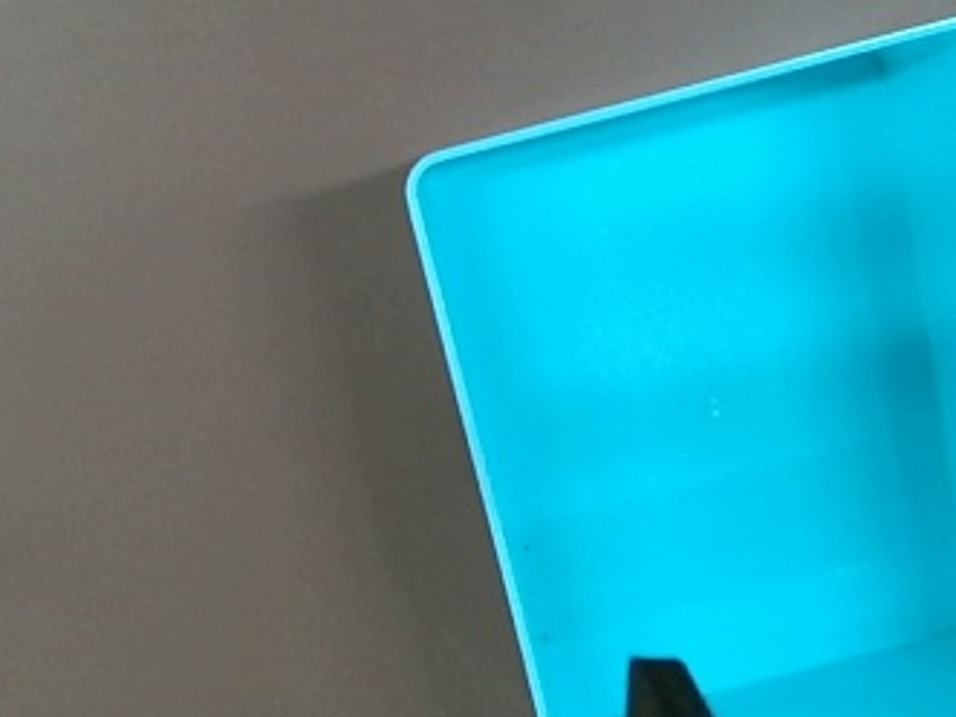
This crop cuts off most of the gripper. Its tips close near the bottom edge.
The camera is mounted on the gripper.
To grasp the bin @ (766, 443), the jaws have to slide right.
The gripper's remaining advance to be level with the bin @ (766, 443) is 15in.
